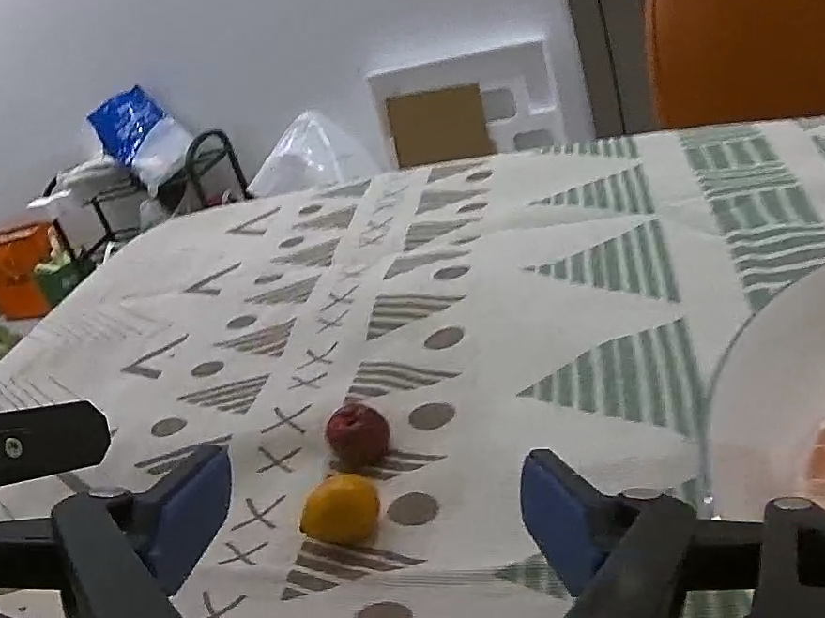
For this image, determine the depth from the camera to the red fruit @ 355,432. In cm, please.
26.3cm.
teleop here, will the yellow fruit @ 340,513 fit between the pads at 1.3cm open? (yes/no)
No.
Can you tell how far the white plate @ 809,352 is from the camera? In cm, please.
20.4cm.
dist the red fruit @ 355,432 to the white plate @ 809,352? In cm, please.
16.9cm.
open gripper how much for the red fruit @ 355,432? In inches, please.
0.9in.
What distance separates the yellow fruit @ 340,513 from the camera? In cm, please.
23.1cm.
